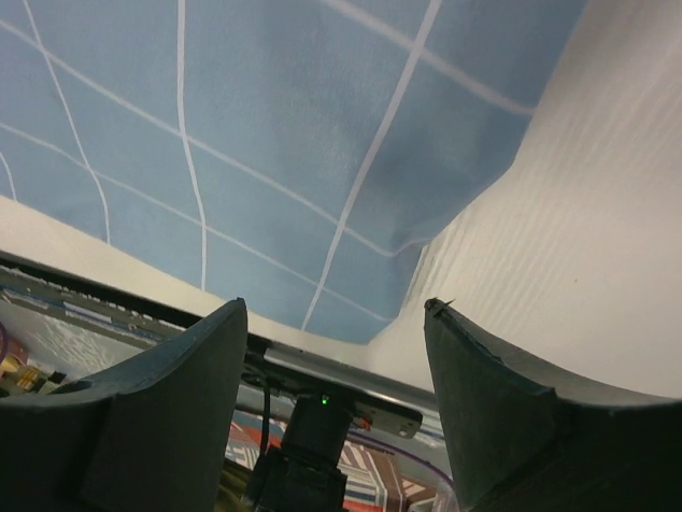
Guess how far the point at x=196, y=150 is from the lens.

221 millimeters

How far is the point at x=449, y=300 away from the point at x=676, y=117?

147 millimeters

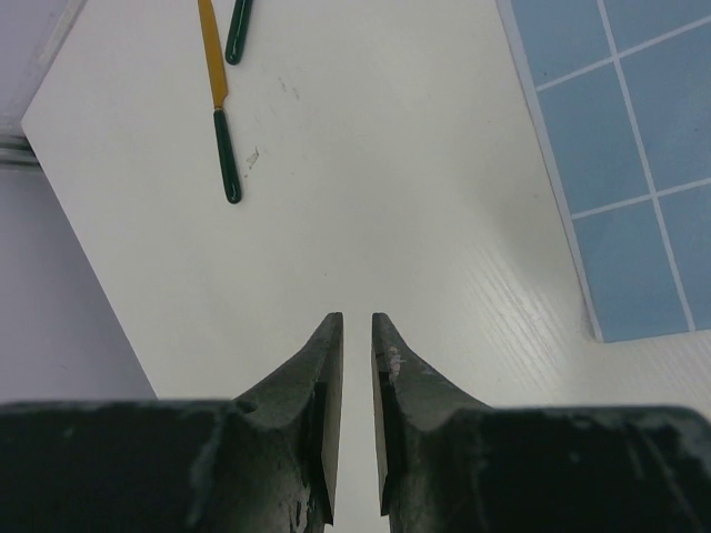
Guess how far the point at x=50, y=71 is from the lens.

492 millimeters

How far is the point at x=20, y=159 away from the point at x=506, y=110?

600 millimeters

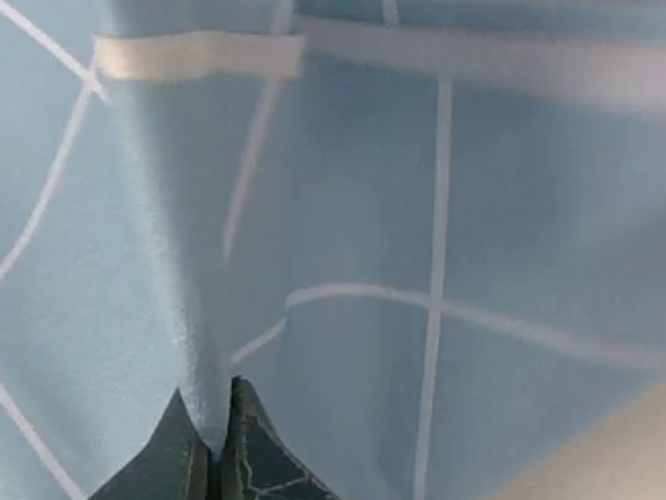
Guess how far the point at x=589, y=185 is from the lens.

173 millimeters

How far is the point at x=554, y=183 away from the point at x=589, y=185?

7 millimeters

